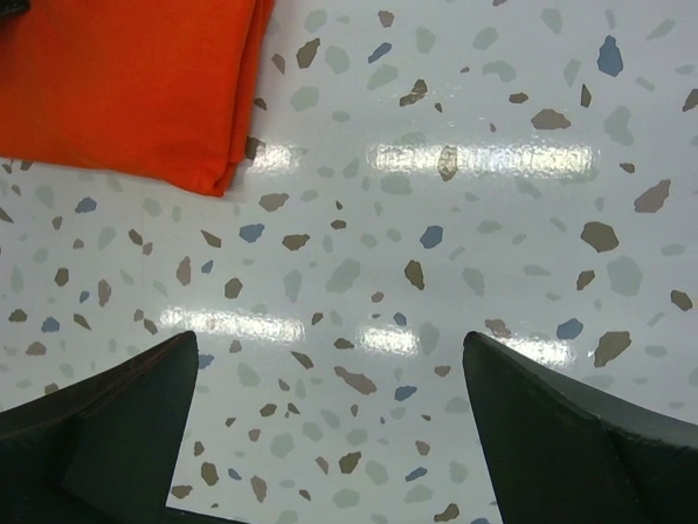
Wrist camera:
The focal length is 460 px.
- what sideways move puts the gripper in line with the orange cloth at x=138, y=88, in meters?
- Left by 0.127 meters.
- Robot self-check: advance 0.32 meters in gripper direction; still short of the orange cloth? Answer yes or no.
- No.
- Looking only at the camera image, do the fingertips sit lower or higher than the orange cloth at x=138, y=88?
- Lower.
